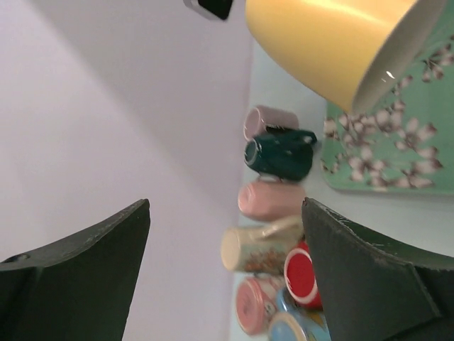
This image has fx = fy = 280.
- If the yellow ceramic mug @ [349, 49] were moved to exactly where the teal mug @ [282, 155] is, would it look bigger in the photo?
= no
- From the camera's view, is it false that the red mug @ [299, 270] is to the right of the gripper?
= no
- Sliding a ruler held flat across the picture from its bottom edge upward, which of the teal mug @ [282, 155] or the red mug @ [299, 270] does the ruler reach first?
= the red mug
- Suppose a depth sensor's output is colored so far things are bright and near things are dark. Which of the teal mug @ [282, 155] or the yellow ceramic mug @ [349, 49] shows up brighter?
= the teal mug
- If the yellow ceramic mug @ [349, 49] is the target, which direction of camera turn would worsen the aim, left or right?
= left
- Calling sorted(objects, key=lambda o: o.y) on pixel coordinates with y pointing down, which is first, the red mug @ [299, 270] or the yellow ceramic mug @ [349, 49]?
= the yellow ceramic mug
